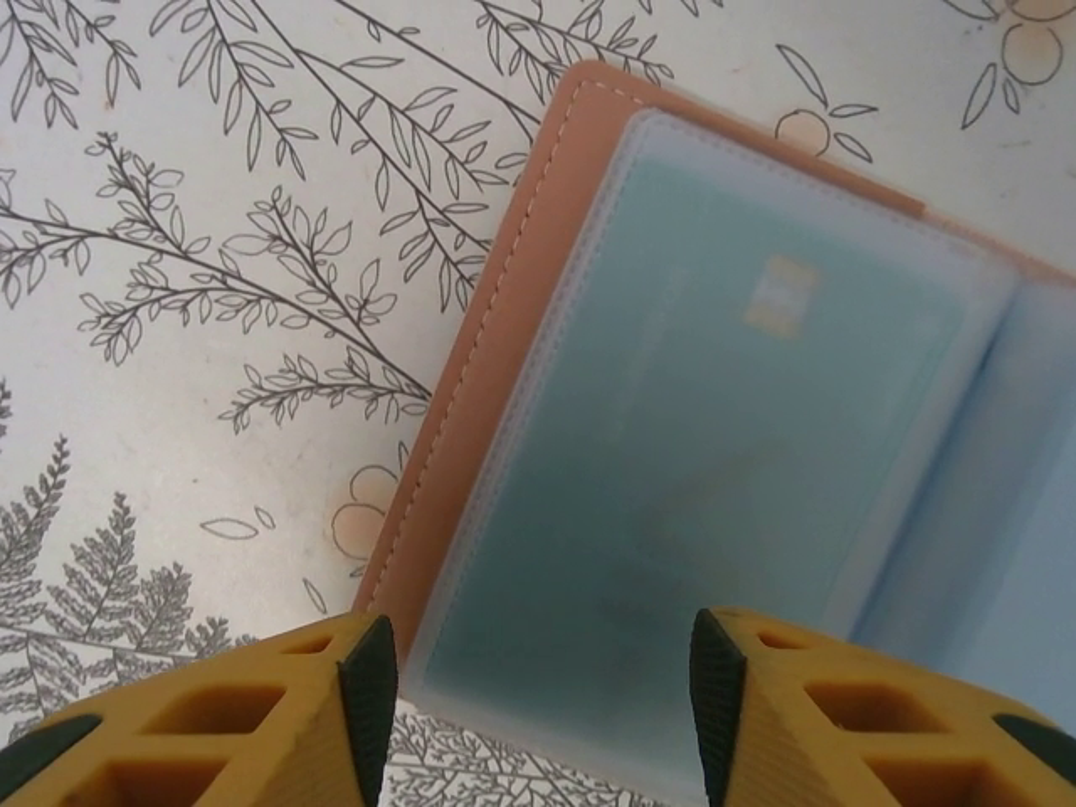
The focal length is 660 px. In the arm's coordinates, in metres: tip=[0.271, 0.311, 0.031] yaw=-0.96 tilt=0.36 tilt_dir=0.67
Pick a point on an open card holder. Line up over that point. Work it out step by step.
Open card holder: pixel (555, 387)
Spot straight below the gripper: (544, 617)
Offset right in the picture ≈ 0.002 m
Offset up in the picture ≈ 0.035 m
Picture right, in the arm's axes = (cos(yaw), sin(yaw)) = (cos(-0.96), sin(-0.96)) = (0.574, -0.819)
Picture up, in the arm's axes = (-sin(yaw), cos(yaw)) = (0.819, 0.574)
Move = offset right × picture right + offset up × picture up = 0.002 × (0.574, -0.819) + 0.035 × (0.819, 0.574) = (0.030, 0.018) m
Target = tip + move = (0.271, 0.311) + (0.030, 0.018) = (0.301, 0.329) m
Length of the move = √(0.030² + 0.018²) = 0.035 m
Already lined up (within 0.02 m)? 0.035 ≥ 0.02, so no
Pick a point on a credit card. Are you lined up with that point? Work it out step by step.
Credit card: pixel (723, 421)
Spot straight below the gripper: (544, 617)
Offset right in the picture ≈ 0.027 m
Offset up in the picture ≈ 0.030 m
Picture right, in the arm's axes = (cos(yaw), sin(yaw)) = (cos(-0.96), sin(-0.96)) = (0.574, -0.819)
Picture up, in the arm's axes = (-sin(yaw), cos(yaw)) = (0.819, 0.574)
Move = offset right × picture right + offset up × picture up = 0.027 × (0.574, -0.819) + 0.030 × (0.819, 0.574) = (0.040, -0.005) m
Target = tip + move = (0.271, 0.311) + (0.040, -0.005) = (0.311, 0.306) m
Length of the move = √(0.040² + (-0.005)²) = 0.040 m
Lined up (within 0.02 m)? 0.040 ≥ 0.02, so no
